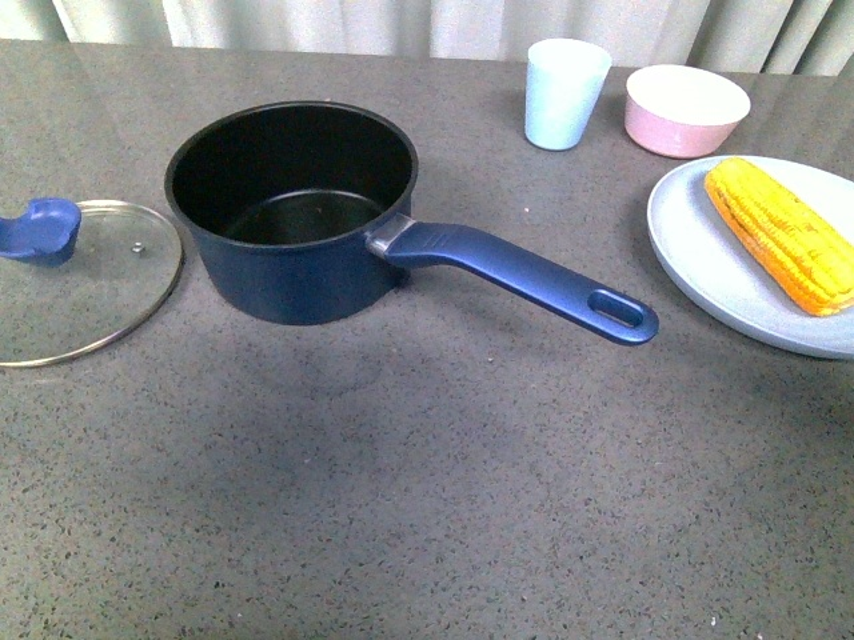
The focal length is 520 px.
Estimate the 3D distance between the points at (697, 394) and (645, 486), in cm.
8.4
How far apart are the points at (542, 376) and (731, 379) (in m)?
0.133
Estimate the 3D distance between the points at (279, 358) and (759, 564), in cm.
31.7
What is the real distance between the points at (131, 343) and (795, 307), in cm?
49.1
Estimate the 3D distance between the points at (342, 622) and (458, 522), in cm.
7.9
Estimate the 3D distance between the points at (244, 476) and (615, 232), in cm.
35.8
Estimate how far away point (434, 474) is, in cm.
31.5
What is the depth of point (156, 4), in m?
0.677
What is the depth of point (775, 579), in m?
0.281
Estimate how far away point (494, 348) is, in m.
0.373
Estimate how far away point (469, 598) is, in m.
0.272
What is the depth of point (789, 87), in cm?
65.2
